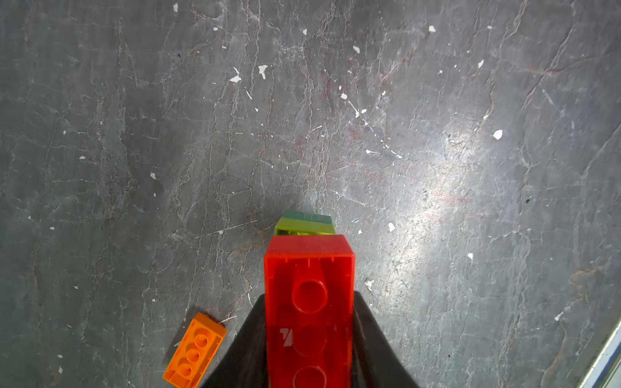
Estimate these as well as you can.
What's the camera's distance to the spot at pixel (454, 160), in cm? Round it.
about 18 cm

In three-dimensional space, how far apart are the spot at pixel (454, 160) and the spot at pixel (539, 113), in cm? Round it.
about 7 cm

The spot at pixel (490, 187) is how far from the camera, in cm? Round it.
about 18 cm

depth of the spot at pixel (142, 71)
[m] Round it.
about 0.19 m

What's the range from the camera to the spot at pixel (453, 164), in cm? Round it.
about 18 cm

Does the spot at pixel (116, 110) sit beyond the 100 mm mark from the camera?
yes

